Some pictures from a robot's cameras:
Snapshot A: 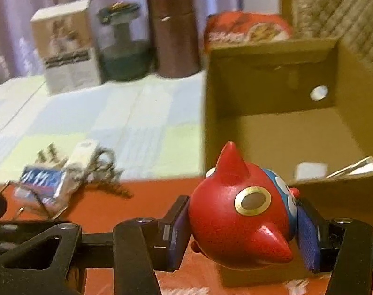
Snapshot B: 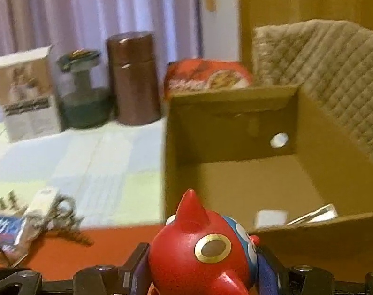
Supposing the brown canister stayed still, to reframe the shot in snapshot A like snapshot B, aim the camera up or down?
up
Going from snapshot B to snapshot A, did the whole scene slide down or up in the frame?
up
